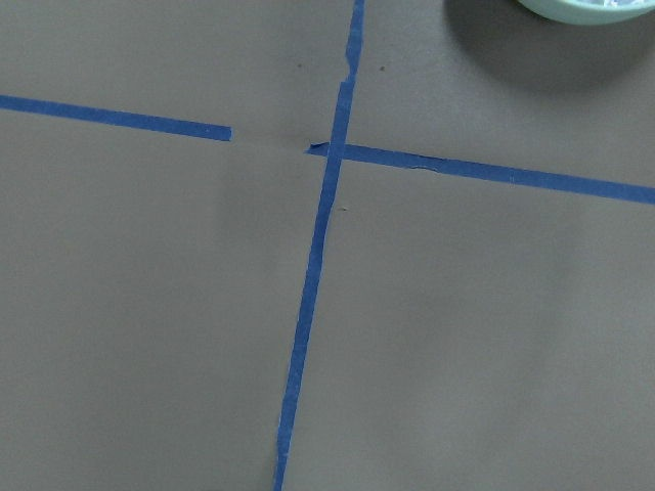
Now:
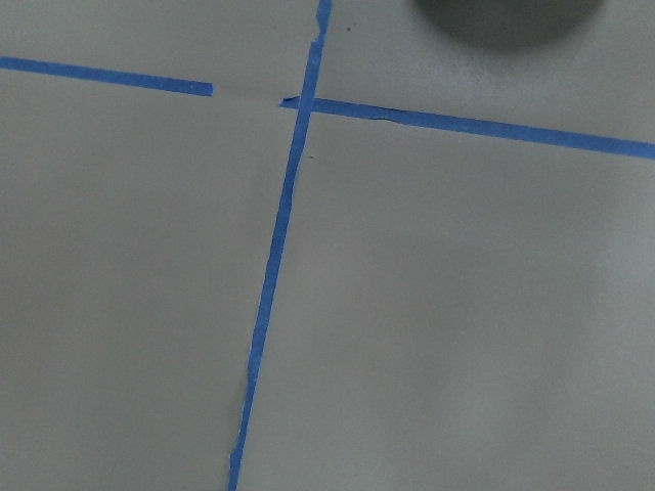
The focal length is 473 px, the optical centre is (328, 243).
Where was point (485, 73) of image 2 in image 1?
[533, 119]
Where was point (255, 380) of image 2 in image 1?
[286, 453]
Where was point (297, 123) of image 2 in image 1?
[326, 172]
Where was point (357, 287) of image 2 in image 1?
[397, 352]
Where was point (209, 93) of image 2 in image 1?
[227, 138]
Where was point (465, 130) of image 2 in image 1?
[511, 181]
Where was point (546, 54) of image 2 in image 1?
[598, 99]
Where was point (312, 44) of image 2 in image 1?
[342, 85]
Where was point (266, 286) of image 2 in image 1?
[296, 351]
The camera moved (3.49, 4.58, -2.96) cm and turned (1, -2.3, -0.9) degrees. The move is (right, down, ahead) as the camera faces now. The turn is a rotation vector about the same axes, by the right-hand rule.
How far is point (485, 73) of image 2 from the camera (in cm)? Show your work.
Match in image 1: (533, 119)
Lens distortion: small
Corrected for the turn = (533, 119) rotated by (-1, 2.3, 0.9) degrees = (557, 129)
Shift in x = 557 - 485 = 72 px
Pixels from centre = 557 - 328 = 229 px
Depth = (focal length × move right - pixels from centre × move ahead) / shift = (473 × 3.49 - 229 × (-2.96)) / 72 = (1650.77 - (-677.84)) / 72 = 2328.61 / 72 = 32.3 cm
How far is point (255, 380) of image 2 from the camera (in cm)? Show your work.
Match in image 1: (286, 453)
Lens distortion: small
Corrected for the turn = (286, 453) rotated by (-1, 2.3, 0.9) degrees = (301, 462)
Shift in y = 462 - 380 = 82 px
Pixels from centre = 462 - 243 = 219 px
Depth = (focal length × move down - pixels from centre × move ahead) / shift = (473 × 4.58 - 219 × (-2.96)) / 82 = (2166.34 - (-648.24)) / 82 = 2814.58 / 82 = 34.3 cm
